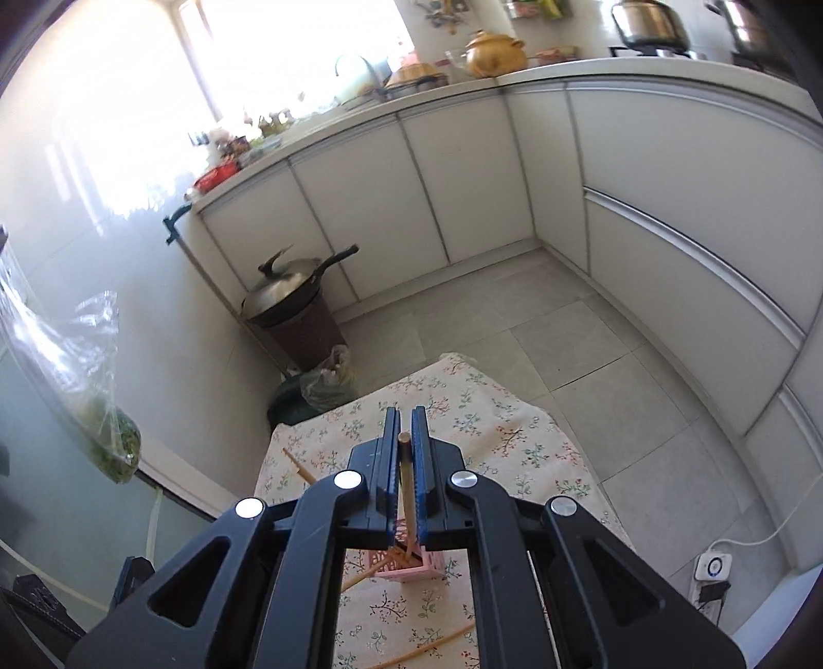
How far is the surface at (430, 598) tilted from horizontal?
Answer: ~0°
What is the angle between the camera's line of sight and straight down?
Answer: ~51°
